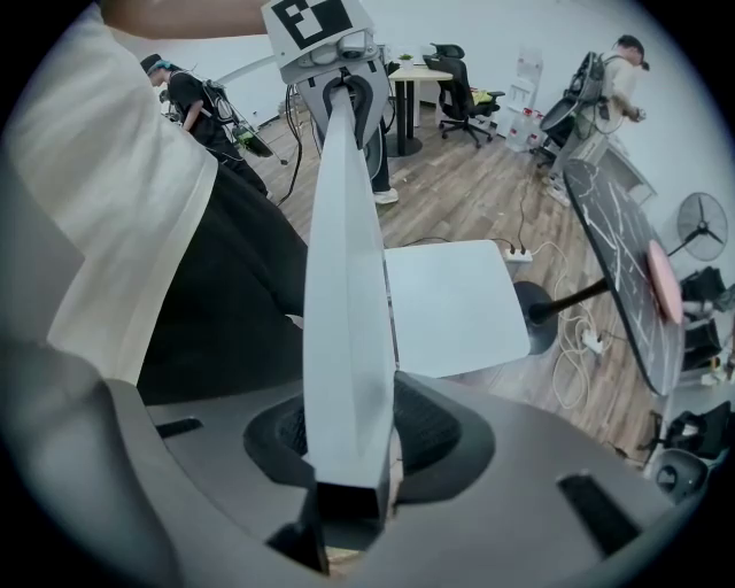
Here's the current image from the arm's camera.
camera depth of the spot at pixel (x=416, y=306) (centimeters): 44.6
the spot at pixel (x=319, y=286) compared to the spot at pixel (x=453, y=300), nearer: spot at pixel (x=319, y=286)
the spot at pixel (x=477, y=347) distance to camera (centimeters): 39.8
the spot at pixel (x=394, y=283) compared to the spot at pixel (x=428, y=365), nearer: spot at pixel (x=428, y=365)
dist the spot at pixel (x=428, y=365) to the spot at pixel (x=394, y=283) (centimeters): 23.2
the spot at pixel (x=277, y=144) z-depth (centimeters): 198.5
